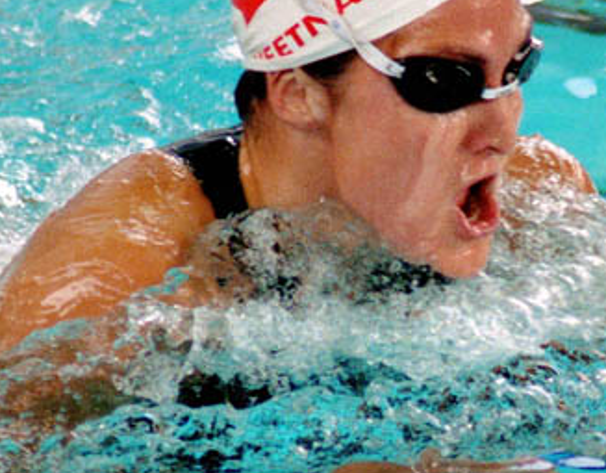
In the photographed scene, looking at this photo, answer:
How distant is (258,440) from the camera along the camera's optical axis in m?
5.29

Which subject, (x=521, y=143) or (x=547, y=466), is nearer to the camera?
(x=547, y=466)

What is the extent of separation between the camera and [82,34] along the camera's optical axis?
1021 centimetres

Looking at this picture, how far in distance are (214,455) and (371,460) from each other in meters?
0.27

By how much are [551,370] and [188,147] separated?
2.76ft

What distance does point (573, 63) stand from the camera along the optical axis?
10245mm

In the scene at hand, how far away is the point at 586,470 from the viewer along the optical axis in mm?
5336

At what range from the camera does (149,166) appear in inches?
227

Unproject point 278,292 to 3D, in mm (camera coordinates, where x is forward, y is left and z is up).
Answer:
(5768, 46, -105)

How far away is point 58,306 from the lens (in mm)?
5045

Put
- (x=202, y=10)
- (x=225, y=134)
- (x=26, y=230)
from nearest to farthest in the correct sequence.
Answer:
(x=225, y=134) < (x=26, y=230) < (x=202, y=10)

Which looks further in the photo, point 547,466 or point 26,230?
point 26,230

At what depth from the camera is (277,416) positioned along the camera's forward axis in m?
5.38

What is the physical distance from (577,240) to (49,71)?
11.5 feet

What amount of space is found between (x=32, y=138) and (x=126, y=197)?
338 centimetres

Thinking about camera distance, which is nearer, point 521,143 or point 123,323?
point 123,323

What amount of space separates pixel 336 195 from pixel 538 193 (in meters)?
1.01

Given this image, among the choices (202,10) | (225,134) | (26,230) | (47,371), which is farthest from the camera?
(202,10)

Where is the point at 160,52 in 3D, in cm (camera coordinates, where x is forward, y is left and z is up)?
(998, 47, 60)

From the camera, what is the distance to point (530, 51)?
539cm

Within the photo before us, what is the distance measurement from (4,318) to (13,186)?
329 cm

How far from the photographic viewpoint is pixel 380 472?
512 cm

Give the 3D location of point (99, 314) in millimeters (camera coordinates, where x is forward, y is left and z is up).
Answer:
(5066, 339, -130)
